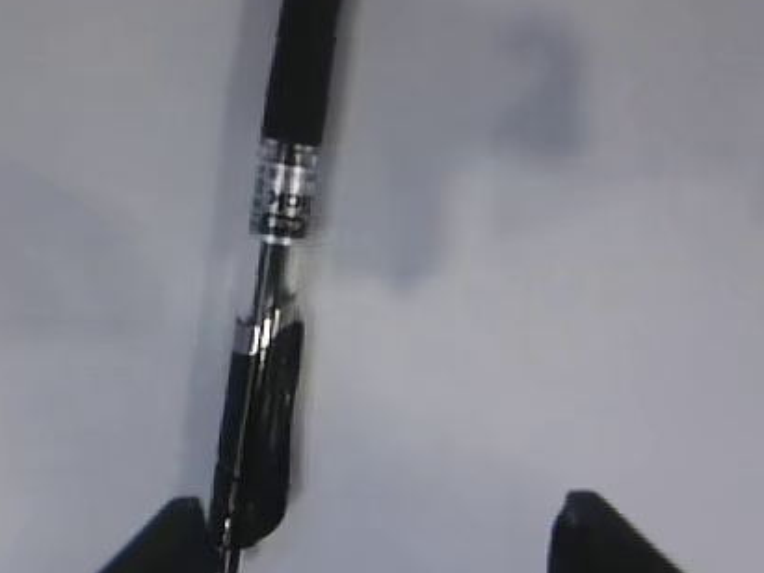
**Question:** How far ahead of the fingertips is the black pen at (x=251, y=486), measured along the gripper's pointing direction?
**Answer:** About 0.060 meters along the axis.

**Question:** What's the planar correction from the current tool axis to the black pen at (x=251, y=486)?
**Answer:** Move the gripper 0.025 meters left and 0.035 meters down.

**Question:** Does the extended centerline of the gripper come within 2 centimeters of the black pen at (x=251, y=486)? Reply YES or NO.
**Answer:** NO

